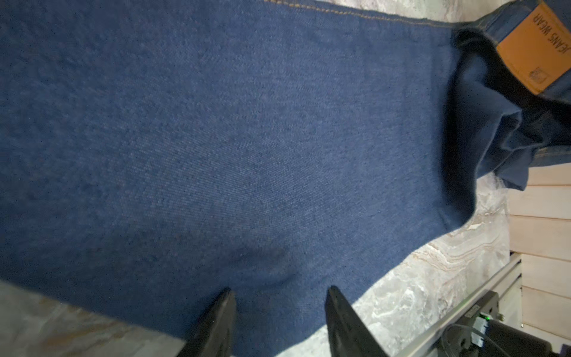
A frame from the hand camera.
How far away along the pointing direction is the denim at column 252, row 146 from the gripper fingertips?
3.5 cm
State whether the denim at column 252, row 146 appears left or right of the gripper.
Left
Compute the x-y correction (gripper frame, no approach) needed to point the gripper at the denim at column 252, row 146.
1.2 cm to the left and 5.9 cm up
